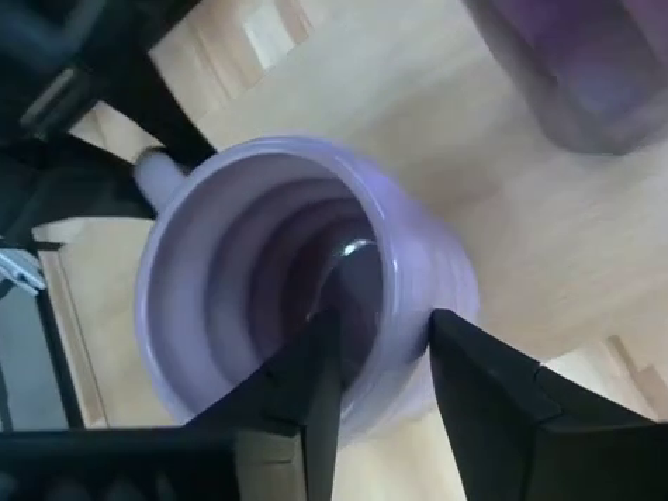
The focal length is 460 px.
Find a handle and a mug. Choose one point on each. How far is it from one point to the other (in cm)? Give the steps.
Handle: at (159, 175), depth ≈ 14.5 cm
Mug: at (287, 208), depth ≈ 13.9 cm
Offset across the image ≈ 4.3 cm
Depth offset = 14.5 - 13.9 = 0.6 cm
Distance = sqrt(offset across the image^2 + depth offset^2) = sqrt(4.3^2 + 0.6^2) = 4.3 cm
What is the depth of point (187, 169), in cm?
15.1
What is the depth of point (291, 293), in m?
0.157
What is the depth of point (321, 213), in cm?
14.6
